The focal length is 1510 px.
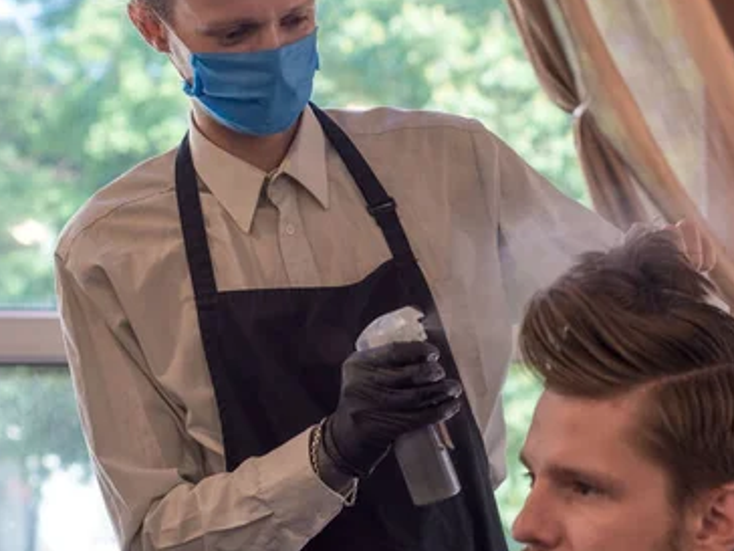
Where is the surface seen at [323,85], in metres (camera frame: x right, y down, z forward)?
(-0.08, -0.36, 2.85)

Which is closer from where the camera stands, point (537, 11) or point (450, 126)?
point (450, 126)

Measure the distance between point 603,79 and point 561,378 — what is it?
1.06 metres

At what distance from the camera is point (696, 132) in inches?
102

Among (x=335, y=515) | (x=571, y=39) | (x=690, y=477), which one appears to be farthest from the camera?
(x=571, y=39)

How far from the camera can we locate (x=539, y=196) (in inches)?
81.6

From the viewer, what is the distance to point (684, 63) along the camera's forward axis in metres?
2.59

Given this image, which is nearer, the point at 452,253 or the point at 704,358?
the point at 704,358

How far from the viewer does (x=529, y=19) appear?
2.62 metres

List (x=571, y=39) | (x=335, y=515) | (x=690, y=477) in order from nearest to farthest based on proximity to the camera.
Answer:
(x=690, y=477) → (x=335, y=515) → (x=571, y=39)

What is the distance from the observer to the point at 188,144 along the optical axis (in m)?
2.05

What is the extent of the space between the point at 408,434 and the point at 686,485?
37 centimetres

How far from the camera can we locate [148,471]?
6.29 feet

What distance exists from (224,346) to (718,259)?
3.35 ft

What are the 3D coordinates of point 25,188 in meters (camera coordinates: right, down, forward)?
(-0.64, -0.16, 2.86)

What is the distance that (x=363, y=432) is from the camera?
5.72 feet

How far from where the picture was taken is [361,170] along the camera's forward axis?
2.03 metres

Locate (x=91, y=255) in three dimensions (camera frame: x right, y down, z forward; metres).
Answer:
(-0.35, -0.03, 1.95)

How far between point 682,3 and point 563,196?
2.18ft

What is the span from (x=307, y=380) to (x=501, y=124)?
104 cm

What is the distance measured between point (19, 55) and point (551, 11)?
3.26ft

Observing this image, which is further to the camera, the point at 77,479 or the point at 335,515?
the point at 77,479

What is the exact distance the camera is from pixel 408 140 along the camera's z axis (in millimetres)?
2090
